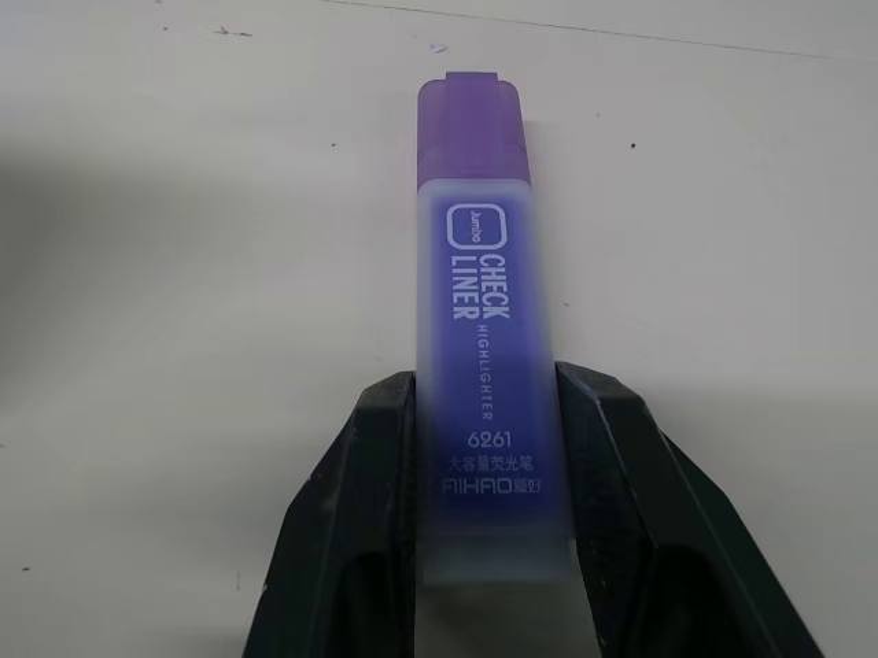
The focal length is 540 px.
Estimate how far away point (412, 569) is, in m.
0.073
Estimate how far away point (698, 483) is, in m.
0.065
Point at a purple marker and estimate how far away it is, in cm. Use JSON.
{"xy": [495, 501], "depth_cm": 8.0}
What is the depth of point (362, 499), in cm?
6.4
